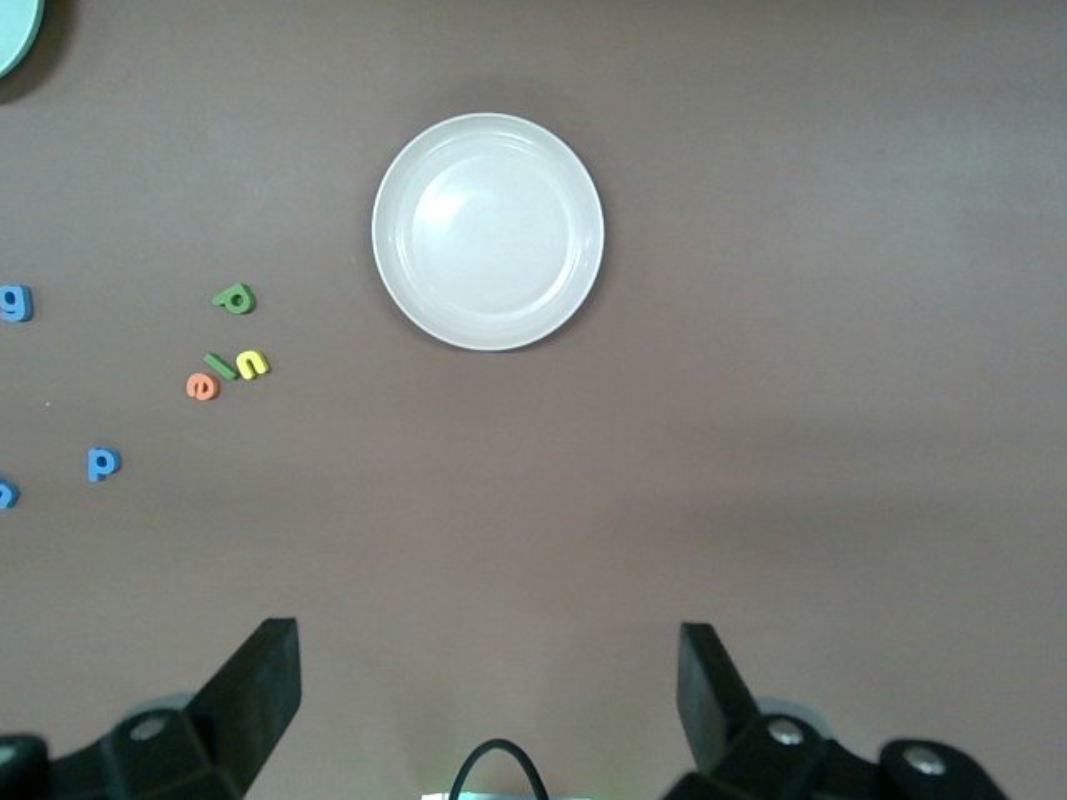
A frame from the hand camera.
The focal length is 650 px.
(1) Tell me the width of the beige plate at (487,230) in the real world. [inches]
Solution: 8.0 inches
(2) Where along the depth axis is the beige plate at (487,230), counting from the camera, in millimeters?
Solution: 572 millimeters
